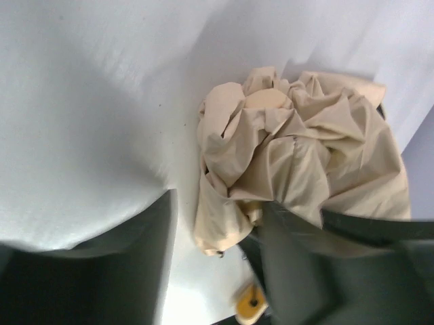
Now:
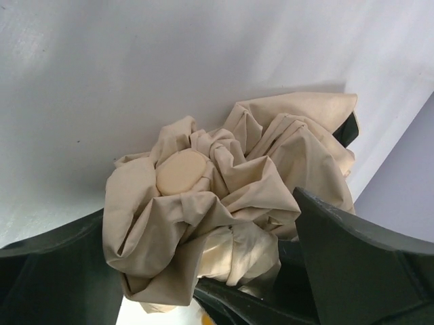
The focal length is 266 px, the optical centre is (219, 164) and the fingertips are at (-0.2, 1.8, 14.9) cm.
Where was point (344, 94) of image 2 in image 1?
[376, 83]
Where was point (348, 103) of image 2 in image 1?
[380, 91]
